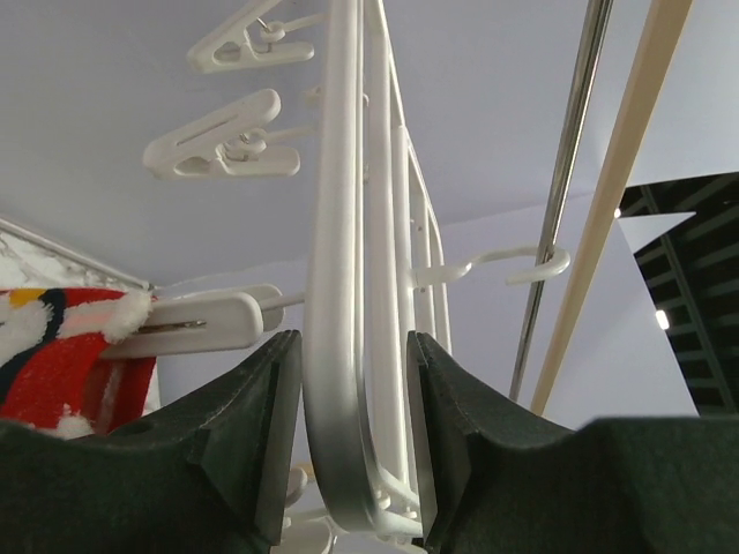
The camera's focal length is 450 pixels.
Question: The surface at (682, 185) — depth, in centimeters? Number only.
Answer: 232.9

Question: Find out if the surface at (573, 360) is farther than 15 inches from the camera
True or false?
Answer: True.

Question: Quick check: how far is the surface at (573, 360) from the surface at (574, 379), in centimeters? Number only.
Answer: 3.3

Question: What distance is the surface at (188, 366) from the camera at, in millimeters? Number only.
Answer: 880

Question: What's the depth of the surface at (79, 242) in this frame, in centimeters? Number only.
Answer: 68.2

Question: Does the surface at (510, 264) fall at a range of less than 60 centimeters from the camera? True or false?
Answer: False.

